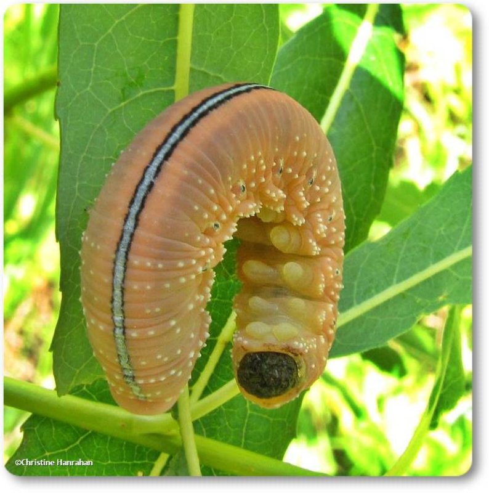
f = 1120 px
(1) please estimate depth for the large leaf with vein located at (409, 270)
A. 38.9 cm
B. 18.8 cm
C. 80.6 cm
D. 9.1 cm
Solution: D
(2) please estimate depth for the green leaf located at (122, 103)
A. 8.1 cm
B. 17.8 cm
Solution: A
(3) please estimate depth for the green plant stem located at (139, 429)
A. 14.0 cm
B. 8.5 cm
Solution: B
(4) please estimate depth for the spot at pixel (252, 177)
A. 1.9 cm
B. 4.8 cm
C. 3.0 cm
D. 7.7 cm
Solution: D
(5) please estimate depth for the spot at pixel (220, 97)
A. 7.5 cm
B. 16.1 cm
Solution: A
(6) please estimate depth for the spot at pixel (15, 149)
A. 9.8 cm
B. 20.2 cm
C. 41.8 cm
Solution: A
